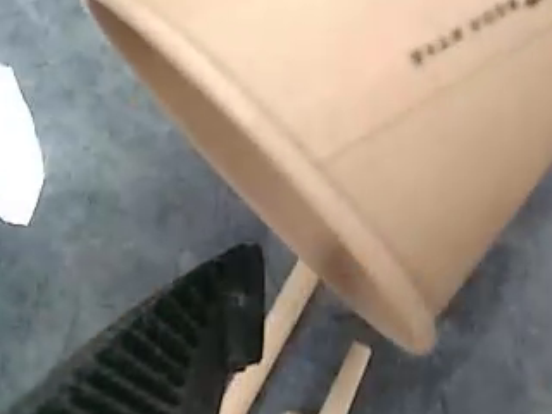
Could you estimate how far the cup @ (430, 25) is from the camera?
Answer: 3.5 in.
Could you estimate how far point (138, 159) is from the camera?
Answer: 6.7 in.
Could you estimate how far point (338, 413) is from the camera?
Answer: 6.5 in.
